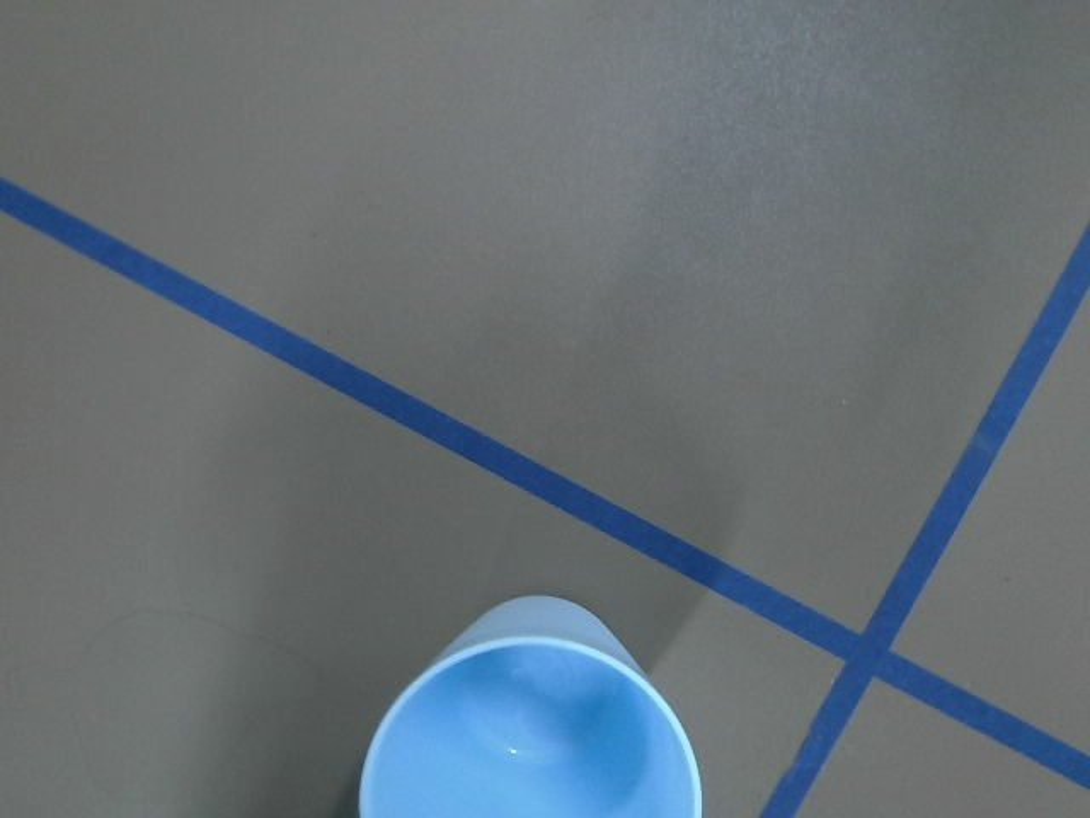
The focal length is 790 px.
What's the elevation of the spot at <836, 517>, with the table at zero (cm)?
About 0.0 centimeters
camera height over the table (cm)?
About 25.6 centimeters
